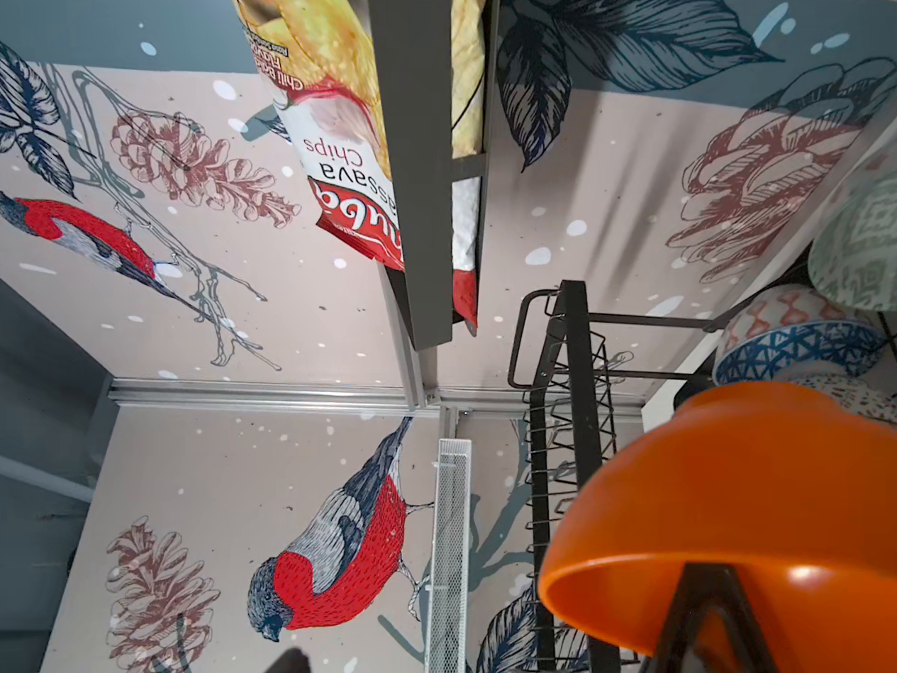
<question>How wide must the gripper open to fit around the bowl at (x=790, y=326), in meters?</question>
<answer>0.056 m</answer>
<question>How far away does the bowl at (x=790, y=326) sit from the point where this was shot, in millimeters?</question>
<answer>338 mm</answer>
